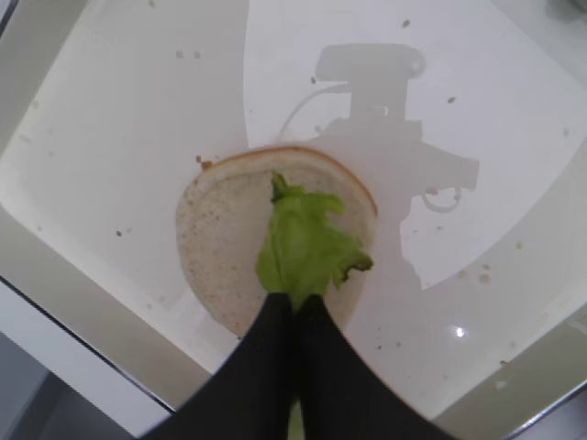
The camera is separated from the spot at pixel [352, 414] by 67mm.
Of the spot at pixel [221, 346] and the spot at pixel [529, 295], the shallower in depth is the spot at pixel [529, 295].
The real-world distance between the spot at pixel [249, 377] and the spot at pixel [490, 321] is approximately 150mm.
In this image, the depth of the spot at pixel [249, 377] is roughly 78mm.
The direct distance between the spot at pixel [221, 346] and the spot at pixel [166, 356] works out to 27mm.
When the spot at pixel [166, 356] and the spot at pixel [496, 152] are compared by camera distance, the farther is the spot at pixel [166, 356].
Going straight from the spot at pixel [529, 295] to the spot at pixel [352, 414] covers 151mm.
Seen from the camera, the spot at pixel [490, 321] lies at a depth of 195mm.
